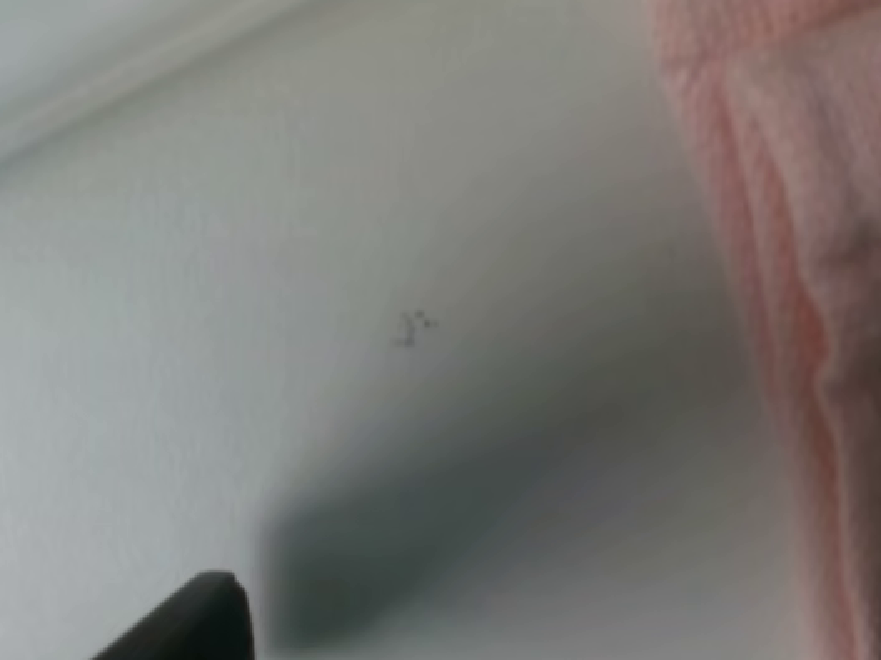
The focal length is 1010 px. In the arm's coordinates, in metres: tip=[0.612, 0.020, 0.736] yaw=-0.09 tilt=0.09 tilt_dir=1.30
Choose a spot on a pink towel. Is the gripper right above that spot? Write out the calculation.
Pink towel: pixel (870, 99)
Spot straight below the gripper: (566, 589)
Error right in the image: about 0.032 m
Error up in the image: about 0.059 m
Image right, in the arm's axes = (cos(yaw), sin(yaw)) = (cos(-0.09), sin(-0.09)) = (0.996, -0.090)
Image up, in the arm's axes = (-sin(yaw), cos(yaw)) = (0.090, 0.996)
Move = error right * image right + error up * image up = 0.032 * (0.996, -0.090) + 0.059 * (0.090, 0.996) = (0.037, 0.056) m
Goal = tip + move = (0.612, 0.020) + (0.037, 0.056) = (0.649, 0.076) m
Distance to move = sqrt(0.037^2 + 0.056^2) = 0.067 m
Lined up (within 0.02 m)? 0.067 >= 0.02, so no
